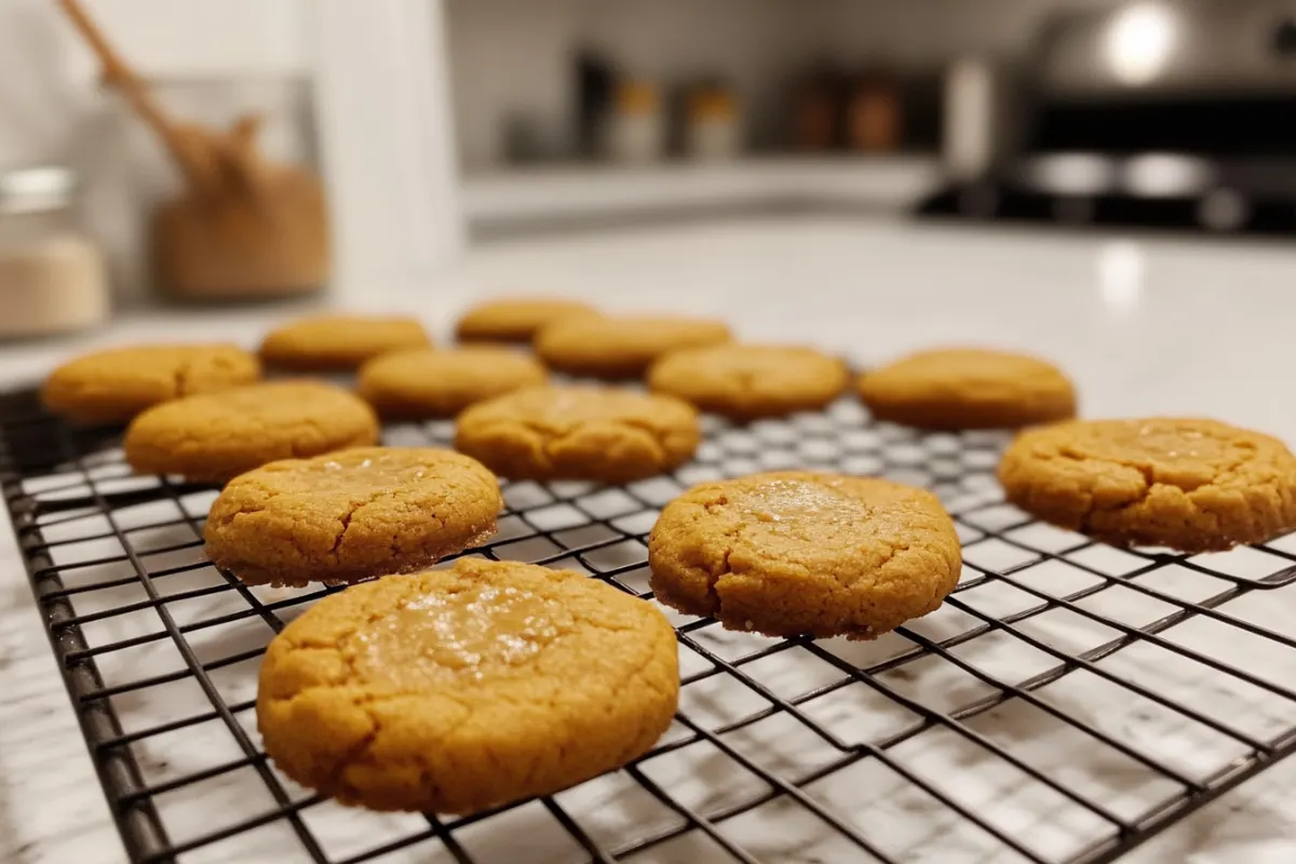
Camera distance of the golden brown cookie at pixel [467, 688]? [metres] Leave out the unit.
0.274
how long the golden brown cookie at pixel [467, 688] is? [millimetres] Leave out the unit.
68
